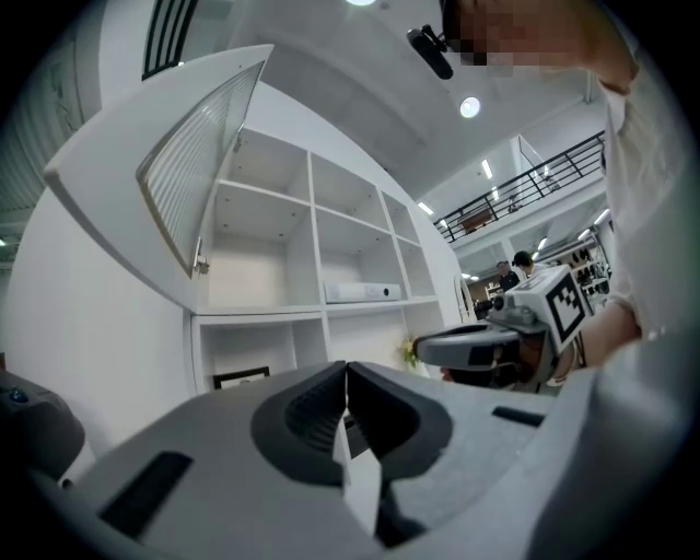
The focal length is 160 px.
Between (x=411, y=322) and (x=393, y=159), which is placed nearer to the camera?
(x=411, y=322)

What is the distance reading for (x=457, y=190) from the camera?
5.049 meters

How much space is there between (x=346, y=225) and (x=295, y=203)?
0.214 m

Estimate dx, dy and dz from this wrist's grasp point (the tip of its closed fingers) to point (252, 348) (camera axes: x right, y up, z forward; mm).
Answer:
(-313, -160, 342)

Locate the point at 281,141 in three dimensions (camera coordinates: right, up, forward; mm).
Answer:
(-259, 530, 492)

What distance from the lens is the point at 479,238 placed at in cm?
361.0

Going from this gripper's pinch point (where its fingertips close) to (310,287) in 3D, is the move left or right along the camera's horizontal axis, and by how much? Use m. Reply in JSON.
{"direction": "left", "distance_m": 0.114}

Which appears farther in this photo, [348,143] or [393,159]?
[393,159]

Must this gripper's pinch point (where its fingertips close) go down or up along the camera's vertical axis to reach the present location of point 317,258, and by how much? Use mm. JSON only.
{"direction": "up", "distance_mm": 110}

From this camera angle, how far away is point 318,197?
820mm

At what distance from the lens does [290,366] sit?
0.499 m

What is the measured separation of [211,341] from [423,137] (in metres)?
6.264

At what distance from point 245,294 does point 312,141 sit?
124.9cm

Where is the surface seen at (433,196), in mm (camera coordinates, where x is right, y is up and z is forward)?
(3107, 3122, 5344)

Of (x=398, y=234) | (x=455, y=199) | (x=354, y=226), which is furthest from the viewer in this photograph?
(x=455, y=199)

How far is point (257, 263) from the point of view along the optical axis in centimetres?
53.9

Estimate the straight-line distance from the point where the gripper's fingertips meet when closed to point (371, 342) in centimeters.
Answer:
69.8

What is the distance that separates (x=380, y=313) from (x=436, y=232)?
1941 mm

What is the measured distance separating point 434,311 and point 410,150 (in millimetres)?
5710

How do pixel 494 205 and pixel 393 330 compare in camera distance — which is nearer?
pixel 393 330

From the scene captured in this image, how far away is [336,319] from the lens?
2.233 feet

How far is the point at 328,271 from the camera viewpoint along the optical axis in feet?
2.405

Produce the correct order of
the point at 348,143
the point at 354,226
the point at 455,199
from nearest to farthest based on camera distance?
the point at 354,226 < the point at 348,143 < the point at 455,199

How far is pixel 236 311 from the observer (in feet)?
0.876

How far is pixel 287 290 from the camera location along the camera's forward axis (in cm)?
57.2

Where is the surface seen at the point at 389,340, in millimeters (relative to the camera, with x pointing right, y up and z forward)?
(215, -324, 841)

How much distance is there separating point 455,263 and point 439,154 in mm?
4280
